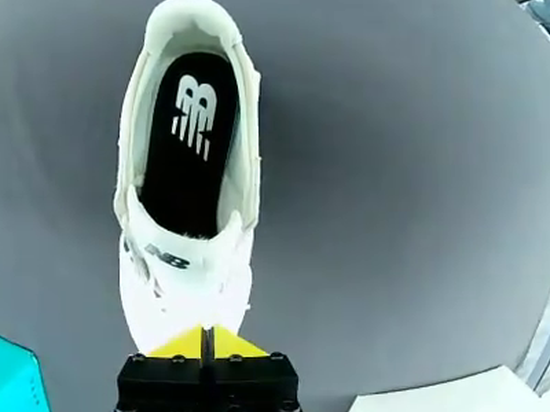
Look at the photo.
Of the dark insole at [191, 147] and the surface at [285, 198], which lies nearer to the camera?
dark insole at [191, 147]
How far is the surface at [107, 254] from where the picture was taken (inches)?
9.1
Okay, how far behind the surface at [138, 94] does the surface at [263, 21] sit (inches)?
3.1
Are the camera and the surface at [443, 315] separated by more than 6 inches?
yes
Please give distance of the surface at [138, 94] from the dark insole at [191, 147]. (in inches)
2.2
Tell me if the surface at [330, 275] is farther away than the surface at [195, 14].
yes
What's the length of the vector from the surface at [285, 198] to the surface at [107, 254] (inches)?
6.7
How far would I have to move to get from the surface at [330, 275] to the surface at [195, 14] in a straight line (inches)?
9.4
